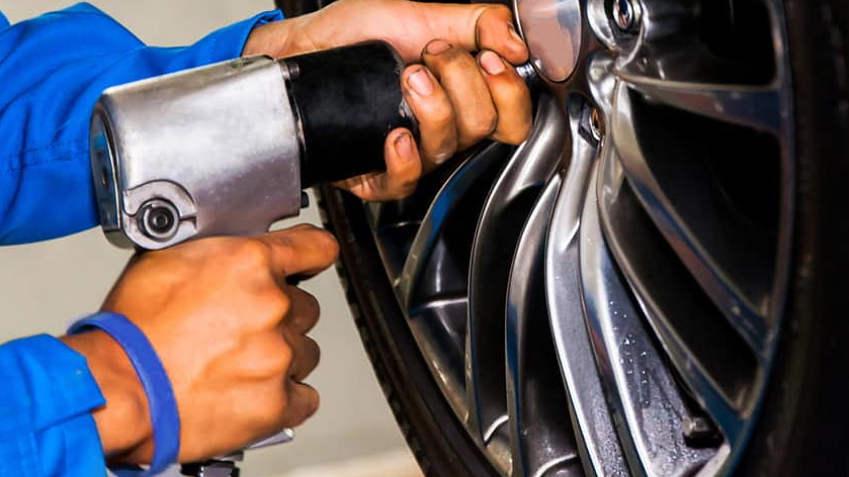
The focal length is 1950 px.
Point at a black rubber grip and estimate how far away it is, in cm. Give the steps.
Location: (346, 109)
Edges: (328, 181), (362, 42)
Size in the image = sqrt((362 - 328)^2 + (181 - 42)^2) = 143 px
Physical size ≈ 7.1 cm
Distance = focal length * physical size / size in the image = 1950 * 7.1 / 143 = 96.8 cm
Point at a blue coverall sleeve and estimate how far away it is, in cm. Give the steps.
Location: (47, 97)
Edges: (6, 242), (72, 6)
Size in the image = sqrt((72 - 6)^2 + (242 - 6)^2) = 245 px
Physical size ≈ 13.8 cm
Distance = focal length * physical size / size in the image = 1950 * 13.8 / 245 = 109.8 cm
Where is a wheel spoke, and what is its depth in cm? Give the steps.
Location: (497, 262)
Edges: (474, 426), (542, 100)
Size in the image = sqrt((542 - 474)^2 + (426 - 100)^2) = 333 px
Physical size ≈ 18.2 cm
Distance = focal length * physical size / size in the image = 1950 * 18.2 / 333 = 106.6 cm
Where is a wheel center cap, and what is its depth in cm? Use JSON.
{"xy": [547, 7], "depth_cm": 97.6}
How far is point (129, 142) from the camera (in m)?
0.936
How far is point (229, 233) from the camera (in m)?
0.976
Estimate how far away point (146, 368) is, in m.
0.913
